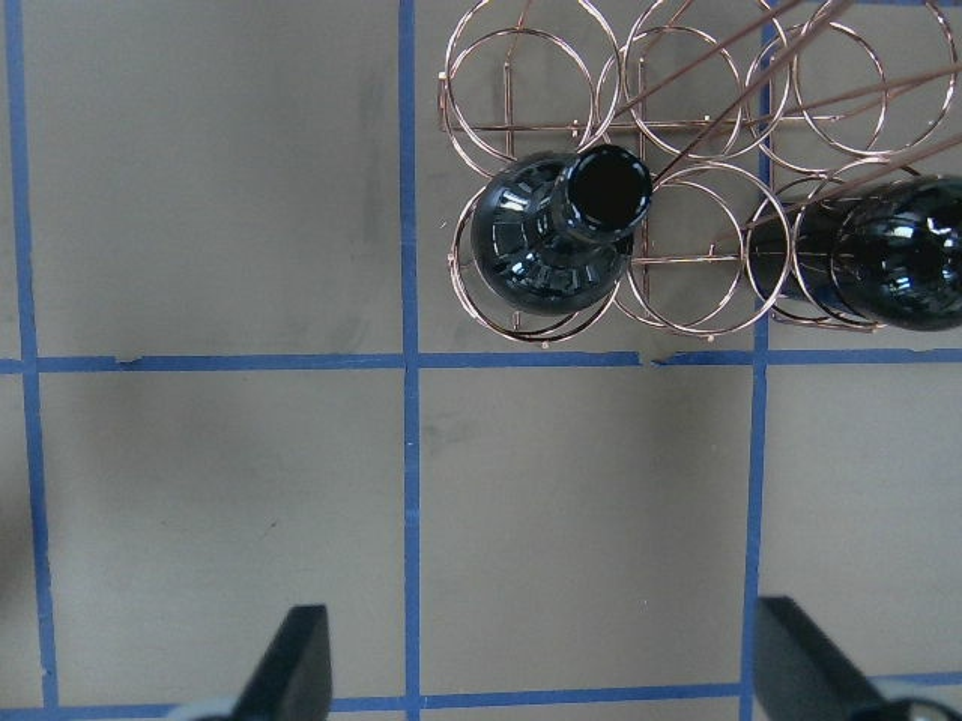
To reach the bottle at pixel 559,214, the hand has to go right.
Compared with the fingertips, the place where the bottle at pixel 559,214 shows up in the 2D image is higher.
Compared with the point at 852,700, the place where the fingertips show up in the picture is higher.
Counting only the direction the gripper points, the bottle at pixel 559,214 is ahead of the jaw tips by 0.07 m.
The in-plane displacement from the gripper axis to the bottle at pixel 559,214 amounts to 0.01 m right and 0.10 m up.
